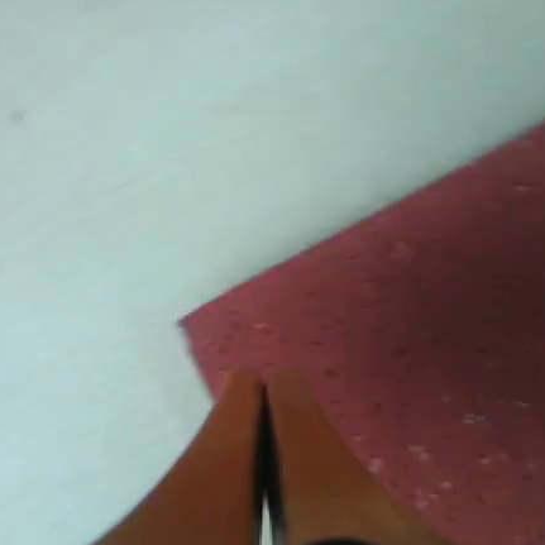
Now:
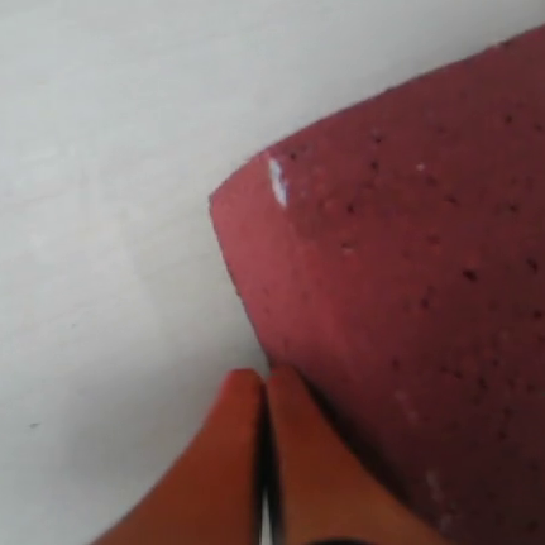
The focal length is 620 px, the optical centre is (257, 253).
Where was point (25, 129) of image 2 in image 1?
[375, 179]
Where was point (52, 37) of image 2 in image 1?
[385, 124]
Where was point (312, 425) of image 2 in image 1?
on the gripper
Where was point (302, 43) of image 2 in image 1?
[534, 103]
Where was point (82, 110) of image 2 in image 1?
[405, 164]
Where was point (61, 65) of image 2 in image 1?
[391, 139]
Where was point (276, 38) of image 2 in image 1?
[517, 103]
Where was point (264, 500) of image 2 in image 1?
on the gripper
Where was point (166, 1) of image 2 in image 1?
[447, 92]
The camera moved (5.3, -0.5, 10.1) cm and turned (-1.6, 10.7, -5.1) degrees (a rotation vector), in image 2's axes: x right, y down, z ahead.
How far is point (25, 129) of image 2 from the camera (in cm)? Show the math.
In image 1: (375, 179)
Lens distortion: small
Without the rotation = (375, 179) rotated by (1.6, -10.7, 5.1) degrees = (265, 168)
Disparity in x = 265 - 25 = 240 px
Pixels from centre = 265 - 257 = 8 px
Depth = (focal length * move right - pixels from centre * move ahead) / disparity = (620 * 5.3 - 8 * 10.1) / 240 = (3286 - 80.8) / 240 = 3205.2 / 240 = 13.4 cm
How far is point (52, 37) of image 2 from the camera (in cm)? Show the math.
In image 1: (385, 124)
Lens distortion: small
Without the rotation = (385, 124) rotated by (1.6, -10.7, 5.1) degrees = (279, 116)
Disparity in x = 279 - 52 = 227 px
Pixels from centre = 279 - 257 = 22 px
Depth = (focal length * move right - pixels from centre * move ahead) / disparity = (620 * 5.3 - 22 * 10.1) / 227 = (3286 - 222.2) / 227 = 3063.8 / 227 = 13.5 cm
